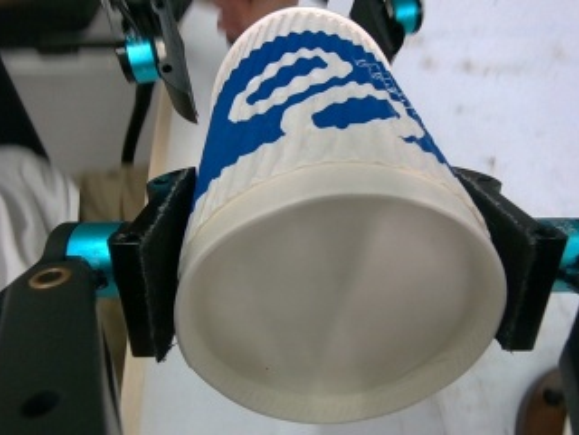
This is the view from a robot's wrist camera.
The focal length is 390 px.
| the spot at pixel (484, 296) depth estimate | 8 cm. |
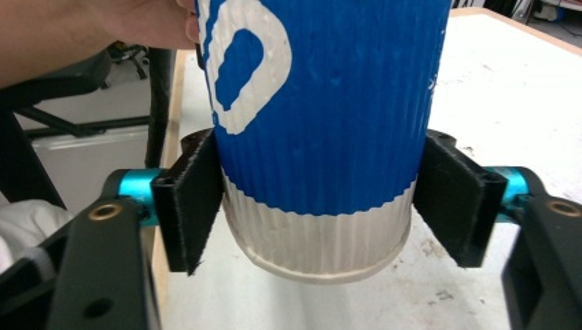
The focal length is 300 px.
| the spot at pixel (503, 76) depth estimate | 36 cm. |
